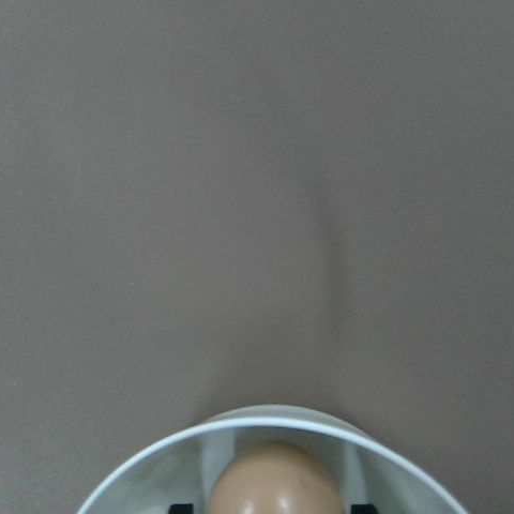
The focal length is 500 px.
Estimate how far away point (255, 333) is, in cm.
16.7
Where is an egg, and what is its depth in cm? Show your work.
Position in the image: (276, 482)
Edges: (220, 478), (330, 478)
Apparent size = 330 - 220 = 110 px
Real size ≈ 3.4 cm
Distance = focal length · real size / apparent size = 500 · 3.4 / 110 = 15.5 cm
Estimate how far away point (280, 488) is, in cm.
14.3
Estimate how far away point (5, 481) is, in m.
0.180
